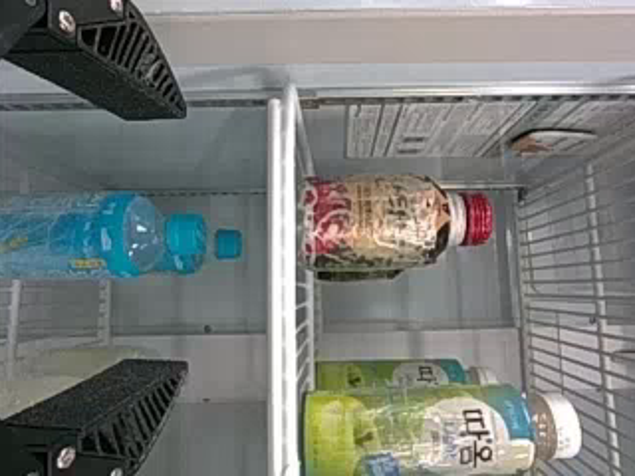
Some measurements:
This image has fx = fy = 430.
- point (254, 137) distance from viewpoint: 15.0 inches
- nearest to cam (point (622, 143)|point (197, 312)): point (622, 143)
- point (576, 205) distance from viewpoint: 17.2 inches
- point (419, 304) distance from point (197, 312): 12.2 inches
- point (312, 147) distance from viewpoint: 16.1 inches
